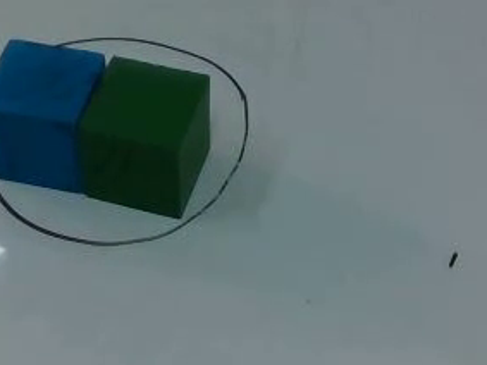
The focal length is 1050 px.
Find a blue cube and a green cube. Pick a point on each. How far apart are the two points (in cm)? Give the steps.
Blue cube: at (33, 100), depth: about 48.0 cm
Green cube: at (143, 131), depth: about 46.6 cm
Difference in the image plane: about 5.3 cm
Depth difference = 48.0 - 46.6 = 1.4 cm
Straight-line distance = sqrt(difference in the image plane^2 + depth difference^2) = sqrt(5.3^2 + 1.4^2) = 5.5 cm
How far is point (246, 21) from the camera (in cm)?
59.3
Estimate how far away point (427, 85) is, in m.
0.552
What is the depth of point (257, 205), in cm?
50.3
